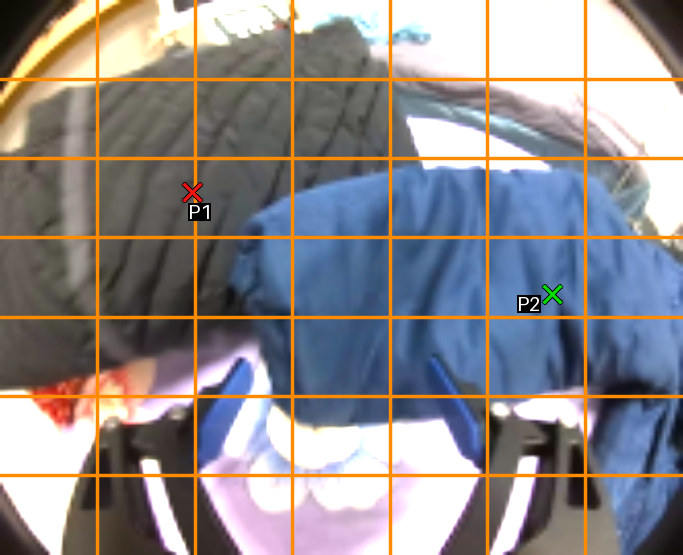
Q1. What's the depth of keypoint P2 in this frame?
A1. About 13.2 centimeters.

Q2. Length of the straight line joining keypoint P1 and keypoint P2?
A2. About 22.8 centimeters.

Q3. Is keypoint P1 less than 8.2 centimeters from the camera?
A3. No.

